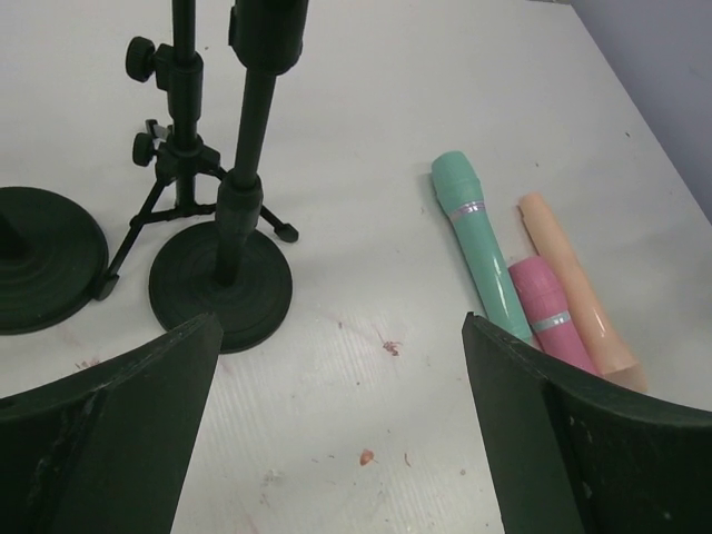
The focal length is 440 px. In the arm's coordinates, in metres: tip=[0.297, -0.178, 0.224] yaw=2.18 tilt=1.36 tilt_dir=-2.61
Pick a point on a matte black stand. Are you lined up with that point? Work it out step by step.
Matte black stand: pixel (52, 244)
Spot straight below the gripper: (256, 416)
Offset right in the image ≈ -0.157 m
Offset up in the image ≈ 0.106 m
Image right, in the arm's axes = (cos(yaw), sin(yaw)) = (cos(2.18), sin(2.18)) = (-0.572, 0.820)
Image up, in the arm's axes = (-sin(yaw), cos(yaw)) = (-0.820, -0.572)
Move = offset right × image right + offset up × image up = -0.157 × (-0.572, 0.820) + 0.106 × (-0.820, -0.572) = (0.003, -0.189) m
Target = tip + move = (0.297, -0.178) + (0.003, -0.189) = (0.300, -0.367) m
Length of the move = √(0.003² + (-0.189)²) = 0.189 m
Lined up (within 0.02 m)? 0.189 ≥ 0.02, so no
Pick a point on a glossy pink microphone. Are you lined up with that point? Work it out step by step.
Glossy pink microphone: pixel (540, 292)
Spot straight below the gripper: (256, 416)
Offset right in the image ≈ 0.248 m
Offset up in the image ≈ 0.118 m
Image right, in the arm's axes = (cos(yaw), sin(yaw)) = (cos(2.18), sin(2.18)) = (-0.572, 0.820)
Image up, in the arm's axes = (-sin(yaw), cos(yaw)) = (-0.820, -0.572)
Move = offset right × image right + offset up × image up = 0.248 × (-0.572, 0.820) + 0.118 × (-0.820, -0.572) = (-0.239, 0.136) m
Target = tip + move = (0.297, -0.178) + (-0.239, 0.136) = (0.058, -0.042) m
Length of the move = √((-0.239)² + 0.136²) = 0.275 m
Lined up (within 0.02 m)? 0.275 ≥ 0.02, so no
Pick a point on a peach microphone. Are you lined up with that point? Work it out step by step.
Peach microphone: pixel (614, 361)
Spot straight below the gripper: (256, 416)
Offset right in the image ≈ 0.322 m
Offset up in the image ≈ 0.057 m
Image right, in the arm's axes = (cos(yaw), sin(yaw)) = (cos(2.18), sin(2.18)) = (-0.572, 0.820)
Image up, in the arm's axes = (-sin(yaw), cos(yaw)) = (-0.820, -0.572)
Move = offset right × image right + offset up × image up = 0.322 × (-0.572, 0.820) + 0.057 × (-0.820, -0.572) = (-0.231, 0.231) m
Target = tip + move = (0.297, -0.178) + (-0.231, 0.231) = (0.066, 0.053) m
Length of the move = √((-0.231)² + 0.231²) = 0.327 m
Lined up (within 0.02 m)? 0.327 ≥ 0.02, so no
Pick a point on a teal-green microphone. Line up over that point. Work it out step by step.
Teal-green microphone: pixel (456, 183)
Spot straight below the gripper: (256, 416)
Offset right in the image ≈ 0.167 m
Offset up in the image ≈ 0.224 m
Image right, in the arm's axes = (cos(yaw), sin(yaw)) = (cos(2.18), sin(2.18)) = (-0.572, 0.820)
Image up, in the arm's axes = (-sin(yaw), cos(yaw)) = (-0.820, -0.572)
Move = offset right × image right + offset up × image up = 0.167 × (-0.572, 0.820) + 0.224 × (-0.820, -0.572) = (-0.279, 0.009) m
Target = tip + move = (0.297, -0.178) + (-0.279, 0.009) = (0.018, -0.169) m
Length of the move = √((-0.279)² + 0.009²) = 0.279 m
Lined up before moving (within 0.02 m)? 0.279 ≥ 0.02, so no
